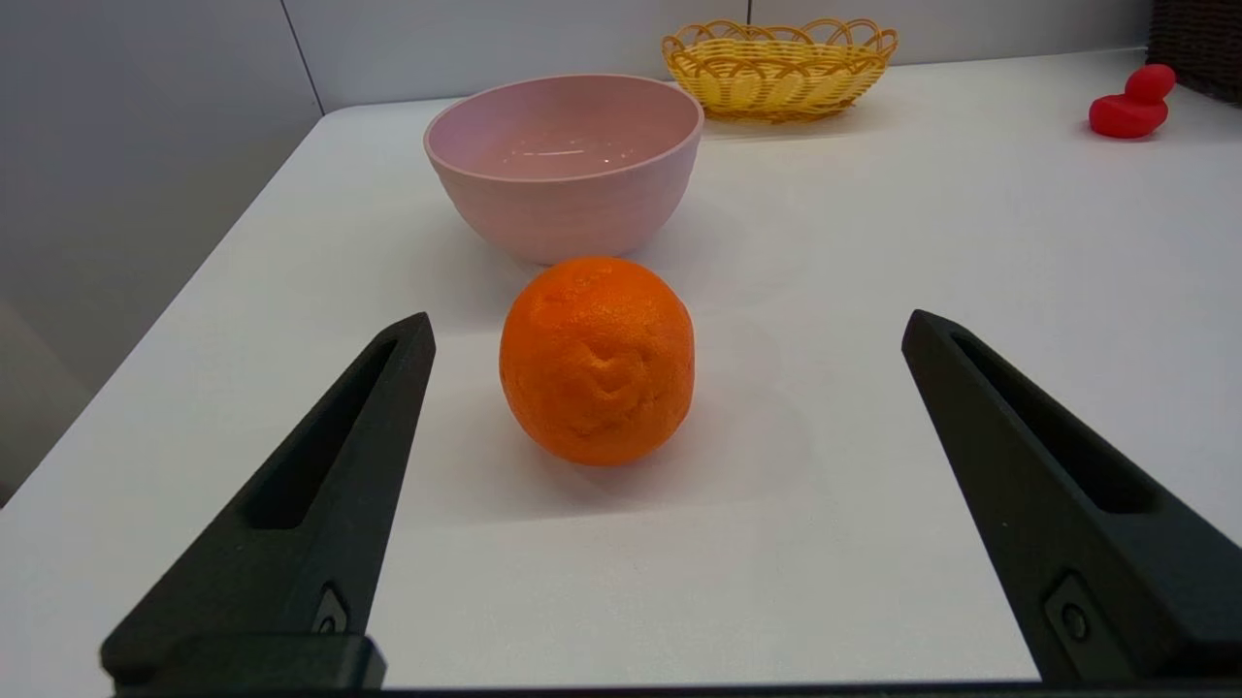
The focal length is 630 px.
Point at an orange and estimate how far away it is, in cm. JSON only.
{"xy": [597, 337], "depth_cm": 20.9}
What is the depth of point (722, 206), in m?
0.41
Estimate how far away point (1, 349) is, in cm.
74.3
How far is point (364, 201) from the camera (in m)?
0.44
